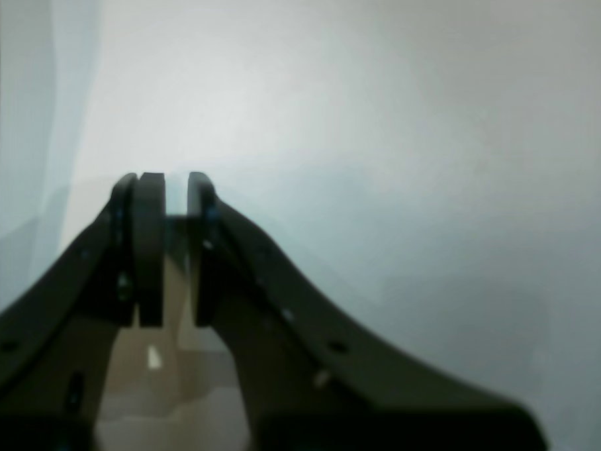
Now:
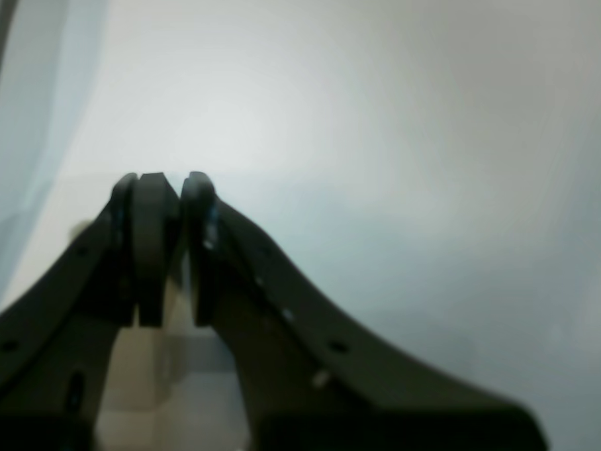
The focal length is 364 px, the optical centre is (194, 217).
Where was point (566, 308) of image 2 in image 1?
[430, 230]
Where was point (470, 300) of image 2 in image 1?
[326, 233]
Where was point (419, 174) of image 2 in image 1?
[250, 114]
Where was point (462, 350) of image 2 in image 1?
[327, 284]
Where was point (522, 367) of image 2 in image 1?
[393, 295]
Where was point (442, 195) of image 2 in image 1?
[278, 131]
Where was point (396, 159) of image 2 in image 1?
[225, 103]
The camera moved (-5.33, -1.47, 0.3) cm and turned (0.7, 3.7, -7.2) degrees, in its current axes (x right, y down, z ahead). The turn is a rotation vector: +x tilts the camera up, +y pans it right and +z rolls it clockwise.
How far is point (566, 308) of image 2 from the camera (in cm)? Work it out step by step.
In image 1: (430, 230)
Lens distortion: too large to triangulate
Depth: about 11.3 cm
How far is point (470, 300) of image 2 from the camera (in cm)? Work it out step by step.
In image 1: (326, 233)
Lens distortion: small
With the camera's turn undone = (326, 233) rotated by (-0.7, -3.7, 7.2) degrees = (297, 252)
Disparity in x = 297 - 470 = -173 px
Pixels from centre = 297 - 194 = 103 px
Depth = (focal length * move right - pixels from centre * move ahead) / disparity = (364 * (-5.33) - 103 * 0.3) / (-173) = (-1940.12 - 30.9) / (-173) = -1971.02 / (-173) = 11.4 cm
